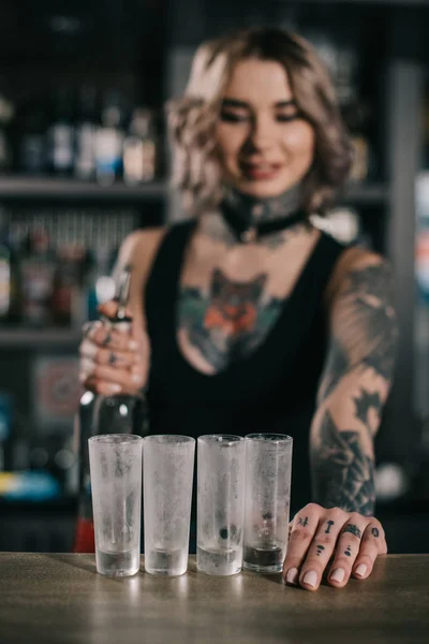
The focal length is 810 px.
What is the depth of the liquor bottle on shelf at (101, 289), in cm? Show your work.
Opposite edges: (92, 252), (87, 319)
Real span ≈ 23.8 cm
Span in the image = √((92 - 87)² + (319 - 252)²) = 67 px
Distance = focal length · real span / span in the image = 810 · 23.8 / 67 = 287.7 cm
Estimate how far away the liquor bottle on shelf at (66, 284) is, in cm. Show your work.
Opposite edges: (71, 243), (65, 326)
Real span ≈ 28.9 cm
Span in the image = √((71 - 65)² + (326 - 243)²) = 83 px
Distance = focal length · real span / span in the image = 810 · 28.9 / 83 = 282.0 cm
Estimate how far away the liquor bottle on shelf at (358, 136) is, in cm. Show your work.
Opposite edges: (355, 98), (364, 182)
Real span ≈ 29.8 cm
Span in the image = √((364 - 355)² + (182 - 98)²) = 84 px
Distance = focal length · real span / span in the image = 810 · 29.8 / 84 = 287.4 cm
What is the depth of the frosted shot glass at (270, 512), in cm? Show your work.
Opposite edges: (268, 434), (266, 573)
Real span ≈ 13.8 cm
Span in the image = √((268 - 266)² + (573 - 434)²) = 139 px
Distance = focal length · real span / span in the image = 810 · 13.8 / 139 = 80.4 cm
